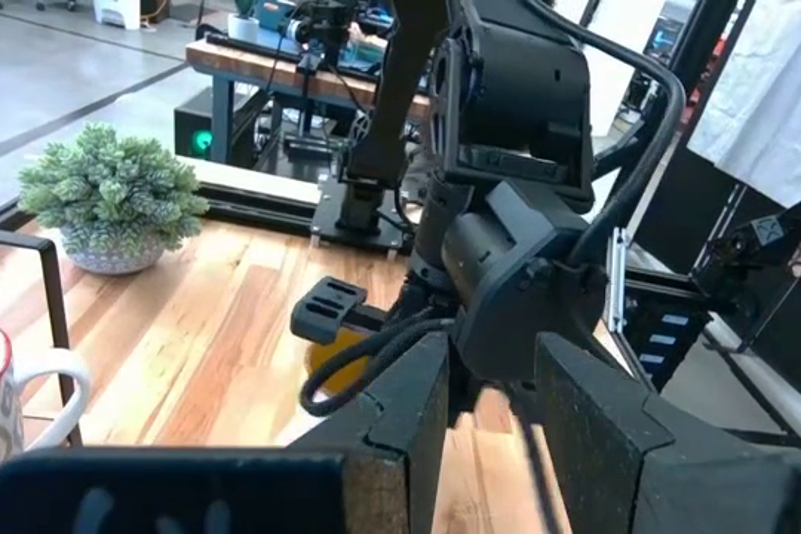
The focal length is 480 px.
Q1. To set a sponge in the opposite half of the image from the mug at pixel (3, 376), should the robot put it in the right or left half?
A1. right

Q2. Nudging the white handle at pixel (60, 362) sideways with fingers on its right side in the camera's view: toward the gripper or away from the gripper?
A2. away from the gripper

